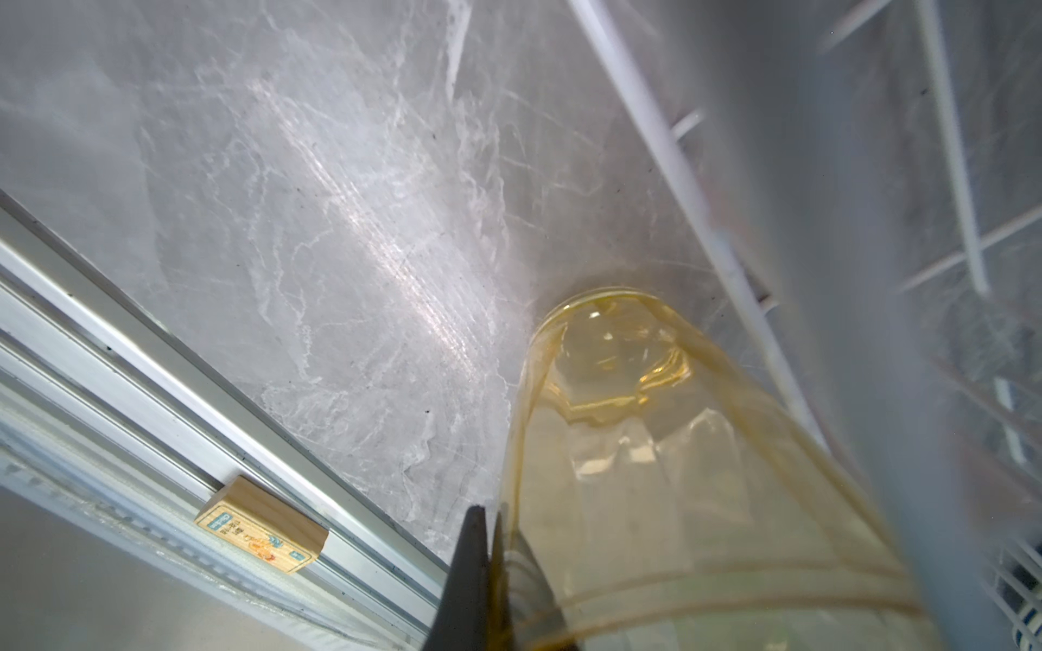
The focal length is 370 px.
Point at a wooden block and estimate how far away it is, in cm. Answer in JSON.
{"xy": [247, 516], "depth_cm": 18.8}
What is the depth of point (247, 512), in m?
0.188
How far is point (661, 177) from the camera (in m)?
0.123
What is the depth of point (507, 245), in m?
0.134
